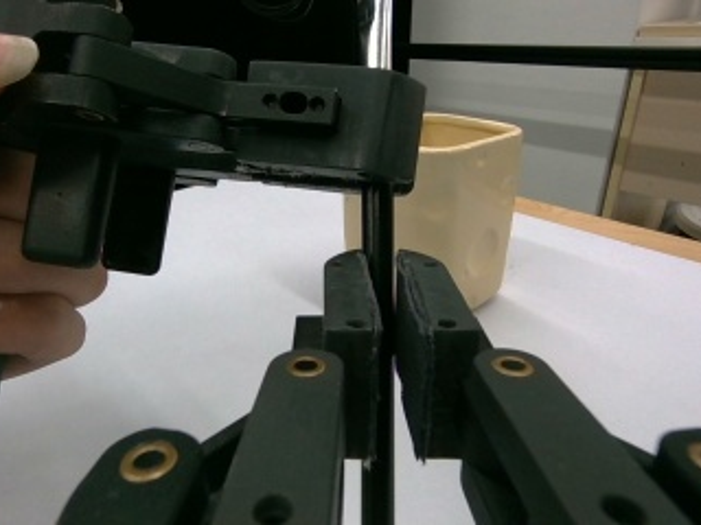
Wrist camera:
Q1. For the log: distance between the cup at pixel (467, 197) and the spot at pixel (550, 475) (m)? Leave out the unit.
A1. 0.206

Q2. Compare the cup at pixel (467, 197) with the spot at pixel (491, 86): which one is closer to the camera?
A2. cup at pixel (467, 197)

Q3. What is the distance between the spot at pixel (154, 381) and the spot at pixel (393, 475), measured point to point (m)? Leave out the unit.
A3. 0.201

